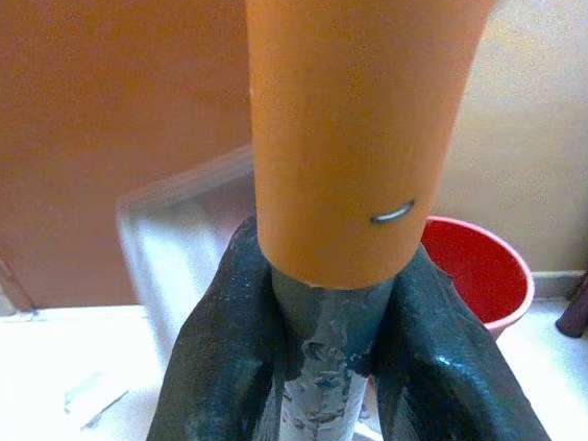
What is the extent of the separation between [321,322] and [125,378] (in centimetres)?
92.0

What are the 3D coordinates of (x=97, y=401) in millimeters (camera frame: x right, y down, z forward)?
(-392, 362, 835)

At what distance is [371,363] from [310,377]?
0.038 ft

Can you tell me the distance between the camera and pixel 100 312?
0.976 metres

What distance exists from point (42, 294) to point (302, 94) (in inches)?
42.38

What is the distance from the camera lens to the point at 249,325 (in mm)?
62

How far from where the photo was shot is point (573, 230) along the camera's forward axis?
946 millimetres

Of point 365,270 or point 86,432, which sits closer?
point 365,270

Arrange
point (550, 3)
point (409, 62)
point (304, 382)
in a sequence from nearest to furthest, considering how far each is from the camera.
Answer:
1. point (409, 62)
2. point (304, 382)
3. point (550, 3)

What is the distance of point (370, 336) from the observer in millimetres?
70

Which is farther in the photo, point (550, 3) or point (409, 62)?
point (550, 3)

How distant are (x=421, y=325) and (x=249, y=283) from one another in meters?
0.027

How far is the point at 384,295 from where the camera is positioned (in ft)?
0.214

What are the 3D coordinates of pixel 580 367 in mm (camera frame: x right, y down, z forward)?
(562, 289, 843)

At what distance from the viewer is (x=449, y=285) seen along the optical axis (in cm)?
7.1

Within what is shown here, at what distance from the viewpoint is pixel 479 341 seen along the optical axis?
0.062 m

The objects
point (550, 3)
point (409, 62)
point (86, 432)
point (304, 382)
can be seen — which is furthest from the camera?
point (86, 432)

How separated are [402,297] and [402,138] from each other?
0.026 m

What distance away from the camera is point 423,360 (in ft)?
0.198

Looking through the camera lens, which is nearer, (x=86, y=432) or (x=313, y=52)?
(x=313, y=52)

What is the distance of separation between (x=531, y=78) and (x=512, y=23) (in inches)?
4.09

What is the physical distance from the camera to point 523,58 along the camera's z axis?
667mm

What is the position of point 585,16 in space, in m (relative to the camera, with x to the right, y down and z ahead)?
(0.428, -0.300, 0.630)
